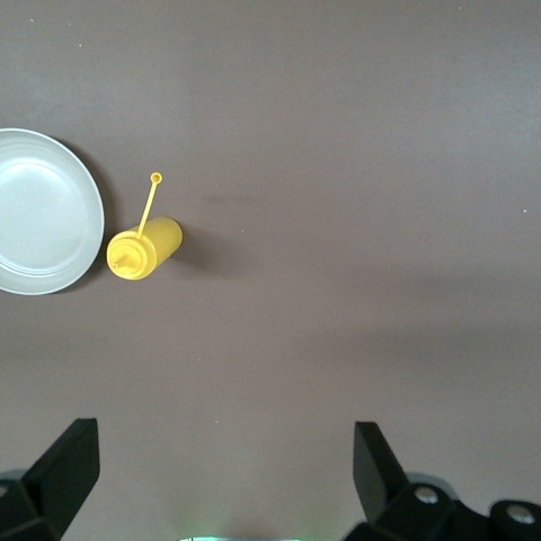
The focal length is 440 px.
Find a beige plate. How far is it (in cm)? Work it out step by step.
Pixel: (20, 210)
Endpoints: (20, 129), (20, 294)
Size in pixels = 294 - 129 = 165 px
Physical size: about 20.0 cm
Distance from the camera = focal length * physical size / size in pixels = 440 * 20.0 / 165 = 53.3 cm
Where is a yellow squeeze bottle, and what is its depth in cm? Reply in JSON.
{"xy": [145, 248], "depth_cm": 40.4}
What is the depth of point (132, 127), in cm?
51.7
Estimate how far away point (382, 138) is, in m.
0.518
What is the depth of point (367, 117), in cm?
51.3
